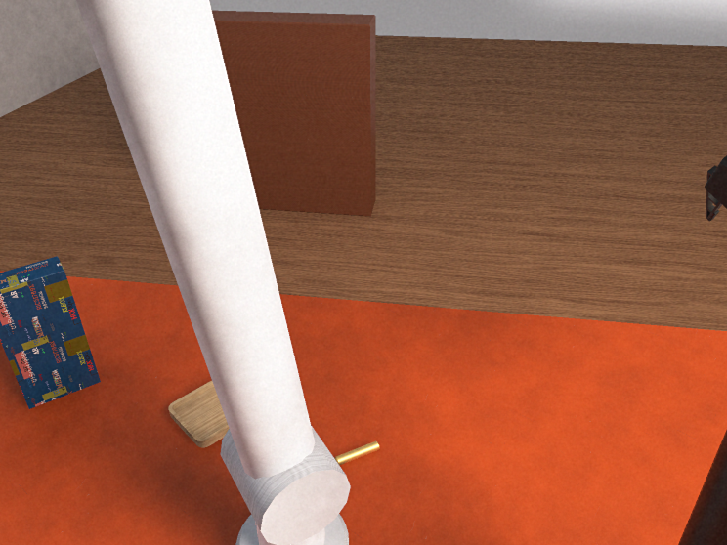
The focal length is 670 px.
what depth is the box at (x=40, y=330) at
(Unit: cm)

78 cm

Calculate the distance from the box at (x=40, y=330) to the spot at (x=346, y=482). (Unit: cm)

44 cm

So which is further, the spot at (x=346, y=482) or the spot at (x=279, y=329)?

The spot at (x=346, y=482)

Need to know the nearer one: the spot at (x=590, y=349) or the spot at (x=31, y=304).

The spot at (x=31, y=304)

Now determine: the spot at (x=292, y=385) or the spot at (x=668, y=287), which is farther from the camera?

The spot at (x=668, y=287)

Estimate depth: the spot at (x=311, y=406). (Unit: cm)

82 cm

